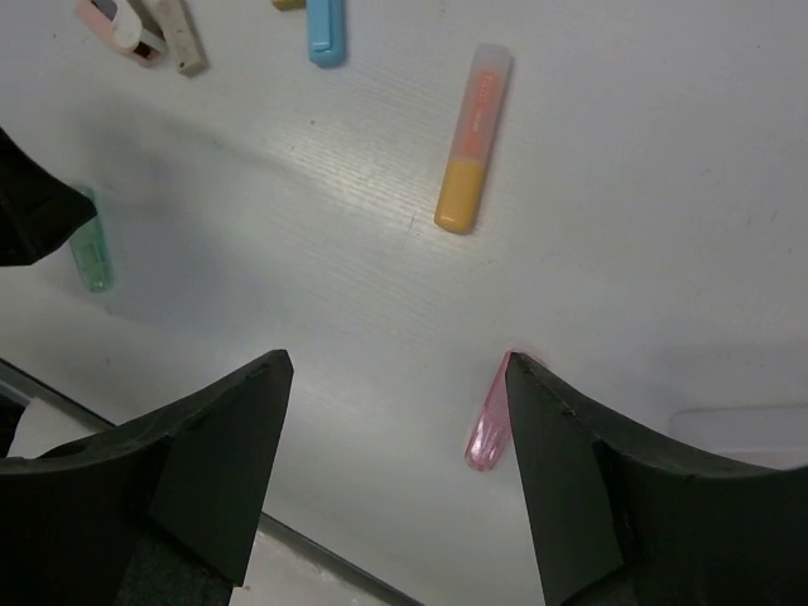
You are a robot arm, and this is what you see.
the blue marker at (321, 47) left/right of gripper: Left.
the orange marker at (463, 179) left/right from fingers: Right: 35 mm.
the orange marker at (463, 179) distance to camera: 310 mm.
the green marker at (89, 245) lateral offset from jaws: Left: 248 mm.
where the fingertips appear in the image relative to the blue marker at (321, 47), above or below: Below.
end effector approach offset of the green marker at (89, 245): 193 mm.
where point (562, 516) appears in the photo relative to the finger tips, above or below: Below.
